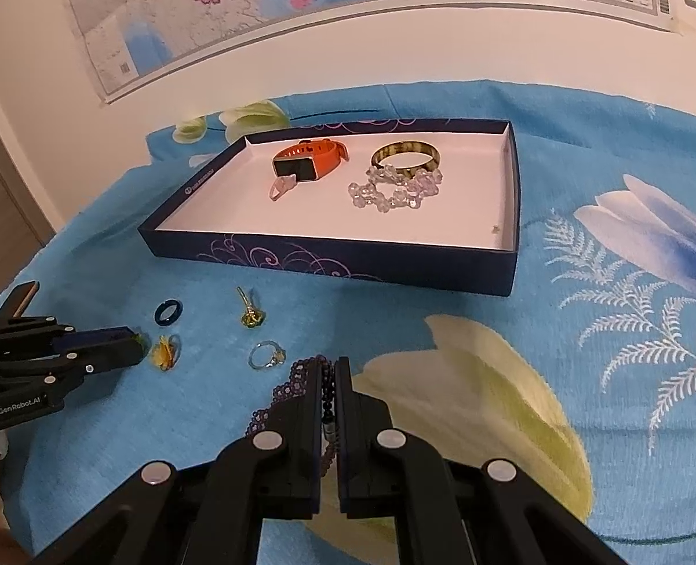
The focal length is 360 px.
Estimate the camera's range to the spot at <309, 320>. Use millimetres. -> Depth: 201 millimetres.
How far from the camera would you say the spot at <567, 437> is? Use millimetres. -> It's 118 millimetres away.
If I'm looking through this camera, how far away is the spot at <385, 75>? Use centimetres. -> That's 37.2 centimetres.
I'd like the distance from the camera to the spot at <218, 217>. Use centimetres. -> 31.1 centimetres.
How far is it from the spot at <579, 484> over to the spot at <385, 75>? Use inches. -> 16.8 inches
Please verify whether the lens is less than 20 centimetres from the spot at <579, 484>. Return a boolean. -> True
